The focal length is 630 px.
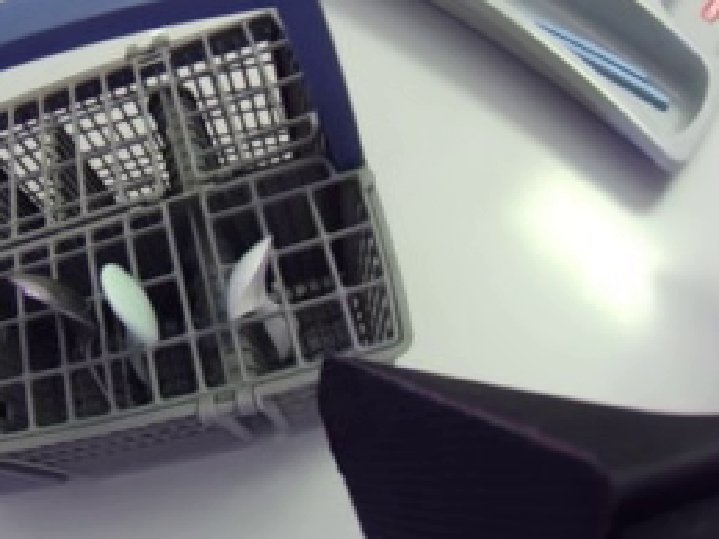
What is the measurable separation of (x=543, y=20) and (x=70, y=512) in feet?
1.328

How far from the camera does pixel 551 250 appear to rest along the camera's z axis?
0.330 metres

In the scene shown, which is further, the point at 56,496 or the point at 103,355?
the point at 56,496

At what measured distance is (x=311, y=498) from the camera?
28.4 cm

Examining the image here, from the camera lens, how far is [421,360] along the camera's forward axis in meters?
0.309

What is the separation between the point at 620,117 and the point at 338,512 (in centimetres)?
24.7

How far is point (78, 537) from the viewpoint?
272 millimetres

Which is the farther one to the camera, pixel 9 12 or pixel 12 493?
pixel 12 493

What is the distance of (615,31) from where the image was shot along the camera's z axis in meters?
0.370

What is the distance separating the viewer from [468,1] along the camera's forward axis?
34.4 centimetres

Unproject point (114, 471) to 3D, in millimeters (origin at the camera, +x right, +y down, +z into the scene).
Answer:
(-114, 102, 280)

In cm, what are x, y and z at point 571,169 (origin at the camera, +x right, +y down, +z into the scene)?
(12.5, -5.3, 34.7)

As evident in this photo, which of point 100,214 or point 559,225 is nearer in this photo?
point 100,214

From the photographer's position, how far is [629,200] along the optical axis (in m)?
0.340

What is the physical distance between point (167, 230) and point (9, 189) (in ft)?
0.248

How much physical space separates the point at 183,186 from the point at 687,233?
28.4 cm

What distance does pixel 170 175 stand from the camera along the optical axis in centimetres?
21.8

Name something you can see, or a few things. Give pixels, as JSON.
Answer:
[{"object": "basket", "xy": [123, 175]}]
